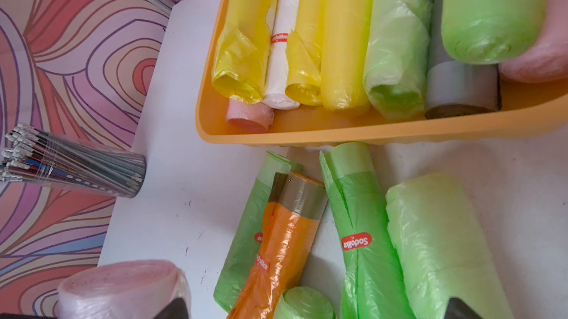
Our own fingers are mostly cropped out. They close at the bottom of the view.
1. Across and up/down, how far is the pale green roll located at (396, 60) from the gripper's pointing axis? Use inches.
To center the pale green roll located at (396, 60) on the tool axis, the gripper moves 2.2 inches to the right and 2.2 inches up.
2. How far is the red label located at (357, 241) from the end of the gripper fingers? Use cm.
Distance from the claw tips to the red label located at (357, 241) is estimated at 11.1 centimeters.
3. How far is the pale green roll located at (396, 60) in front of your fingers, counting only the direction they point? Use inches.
Counting only the direction the gripper points, the pale green roll located at (396, 60) is ahead of the jaw tips by 5.6 inches.
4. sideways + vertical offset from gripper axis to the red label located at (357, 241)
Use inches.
The sideways and vertical offset from the gripper's axis to the red label located at (357, 241) is 1.2 inches to the right and 2.1 inches down.
